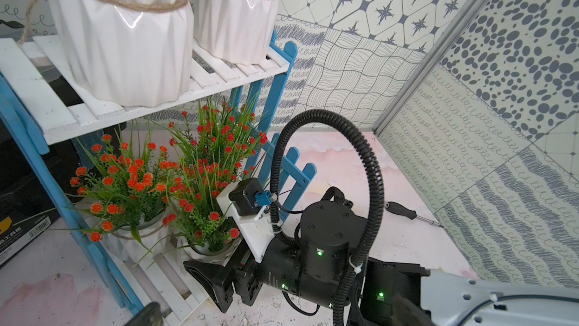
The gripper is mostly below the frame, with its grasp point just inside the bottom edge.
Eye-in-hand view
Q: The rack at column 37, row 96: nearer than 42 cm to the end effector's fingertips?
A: Yes
